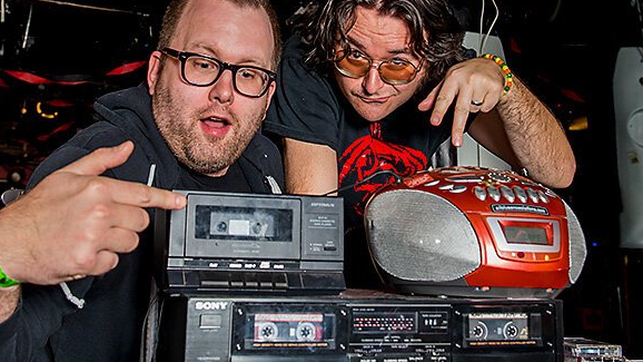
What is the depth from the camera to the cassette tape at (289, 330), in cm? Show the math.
Opposite edges: (244, 339), (334, 339)
True size across the view ~ 10.2 cm
Apparent size = 334 - 244 = 90 px
Focal length ~ 680 px
Distance = focal length * true size / apparent size = 680 * 10.2 / 90 = 77.1 cm
